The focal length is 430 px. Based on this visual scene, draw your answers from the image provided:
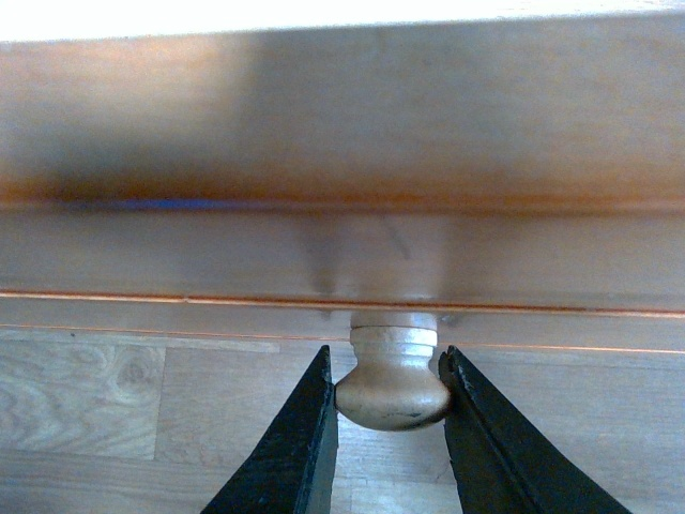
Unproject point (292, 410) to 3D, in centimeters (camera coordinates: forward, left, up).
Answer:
(7.6, 0.9, -2.7)

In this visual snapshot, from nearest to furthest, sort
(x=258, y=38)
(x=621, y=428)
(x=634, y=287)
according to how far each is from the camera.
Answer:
(x=258, y=38), (x=634, y=287), (x=621, y=428)

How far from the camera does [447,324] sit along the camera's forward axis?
3.82 inches

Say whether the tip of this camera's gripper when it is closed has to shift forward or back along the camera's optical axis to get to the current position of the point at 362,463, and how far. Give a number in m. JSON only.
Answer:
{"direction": "forward", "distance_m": 0.286}

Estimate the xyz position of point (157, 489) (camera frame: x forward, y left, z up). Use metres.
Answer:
(0.403, 0.177, -0.217)

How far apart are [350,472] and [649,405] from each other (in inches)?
10.69

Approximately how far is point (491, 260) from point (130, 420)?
455mm

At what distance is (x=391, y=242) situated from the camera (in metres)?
0.065

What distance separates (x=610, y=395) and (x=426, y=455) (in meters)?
0.173

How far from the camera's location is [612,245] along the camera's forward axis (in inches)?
2.45

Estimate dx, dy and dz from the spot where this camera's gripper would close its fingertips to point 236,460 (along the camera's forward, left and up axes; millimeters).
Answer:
(300, 110, -166)

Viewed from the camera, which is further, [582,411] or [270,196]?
[582,411]

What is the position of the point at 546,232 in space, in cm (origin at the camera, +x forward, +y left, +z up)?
(6.0, -2.9, 0.4)

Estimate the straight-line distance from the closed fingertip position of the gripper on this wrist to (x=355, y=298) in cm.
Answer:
2.2

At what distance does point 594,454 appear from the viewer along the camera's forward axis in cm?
36.7

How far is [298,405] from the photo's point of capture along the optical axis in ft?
0.254

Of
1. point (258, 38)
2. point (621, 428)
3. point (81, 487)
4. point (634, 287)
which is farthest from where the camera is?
point (81, 487)

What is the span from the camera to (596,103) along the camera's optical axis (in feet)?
0.151

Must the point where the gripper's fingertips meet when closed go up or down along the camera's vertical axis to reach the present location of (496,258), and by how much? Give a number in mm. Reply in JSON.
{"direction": "up", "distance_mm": 23}

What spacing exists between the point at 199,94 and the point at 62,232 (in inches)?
1.46

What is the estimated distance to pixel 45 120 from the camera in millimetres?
51

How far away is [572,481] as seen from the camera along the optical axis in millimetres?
62

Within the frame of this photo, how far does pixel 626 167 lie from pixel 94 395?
0.503 meters

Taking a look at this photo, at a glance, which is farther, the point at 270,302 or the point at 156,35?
the point at 270,302

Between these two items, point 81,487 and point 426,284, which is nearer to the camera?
point 426,284

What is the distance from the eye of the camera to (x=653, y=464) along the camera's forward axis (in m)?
0.360

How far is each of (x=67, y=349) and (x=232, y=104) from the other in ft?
1.649
